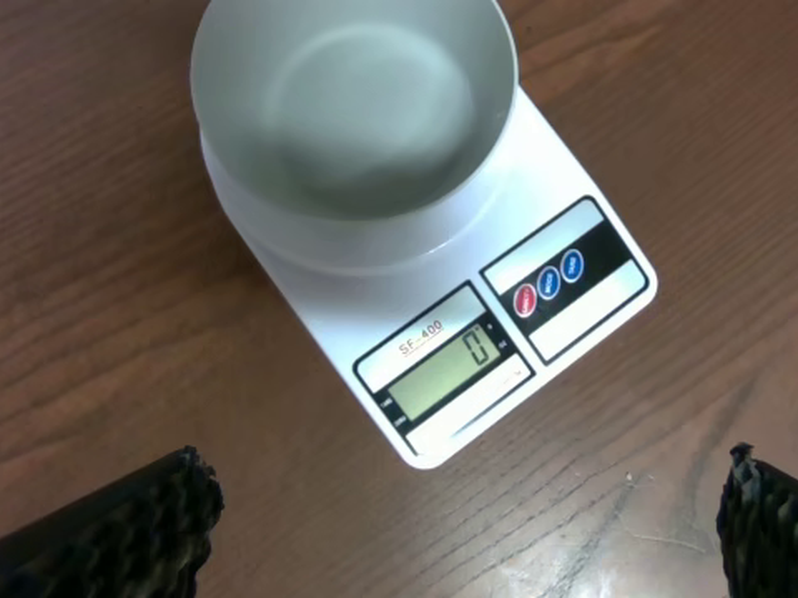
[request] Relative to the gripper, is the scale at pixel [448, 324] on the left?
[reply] Yes
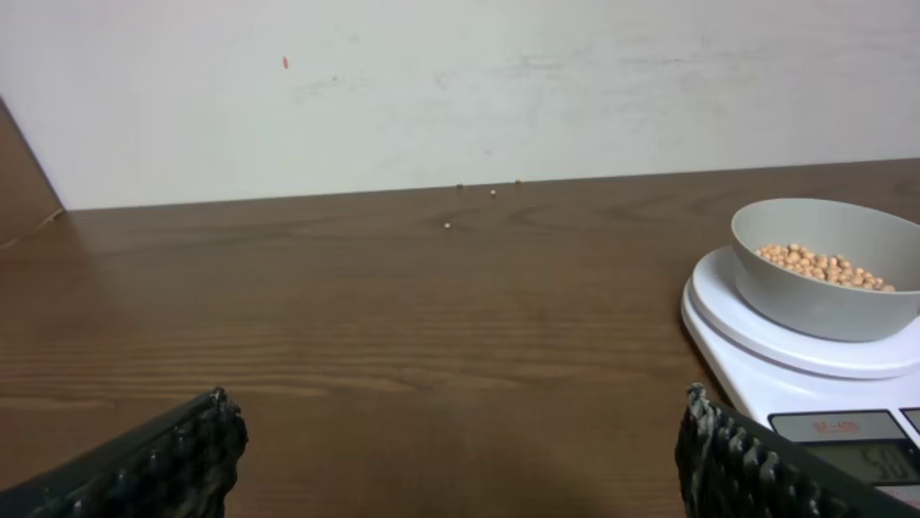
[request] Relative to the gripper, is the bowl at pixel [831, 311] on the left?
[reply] No
